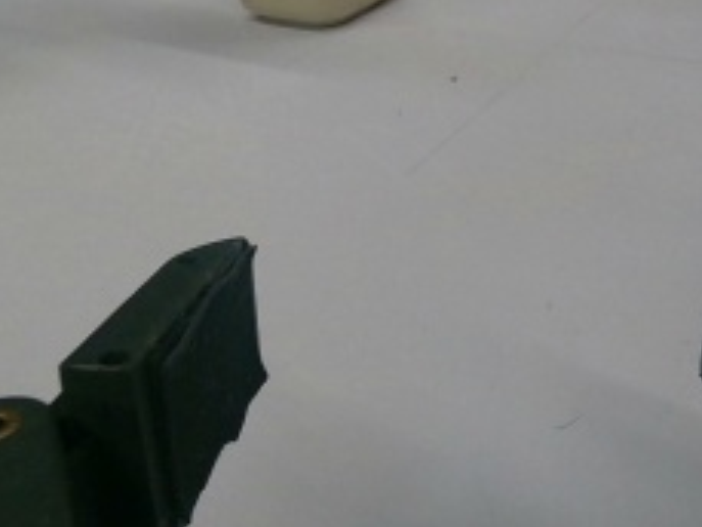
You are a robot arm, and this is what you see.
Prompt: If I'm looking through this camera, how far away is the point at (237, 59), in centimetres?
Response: 36.2 centimetres

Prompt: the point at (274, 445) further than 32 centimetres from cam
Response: no

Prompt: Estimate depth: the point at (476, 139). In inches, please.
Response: 10.2 inches

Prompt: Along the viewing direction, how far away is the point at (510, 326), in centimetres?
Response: 18.2 centimetres

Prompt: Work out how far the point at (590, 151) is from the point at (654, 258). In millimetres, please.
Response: 64 millimetres

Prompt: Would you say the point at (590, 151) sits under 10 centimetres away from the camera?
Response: no

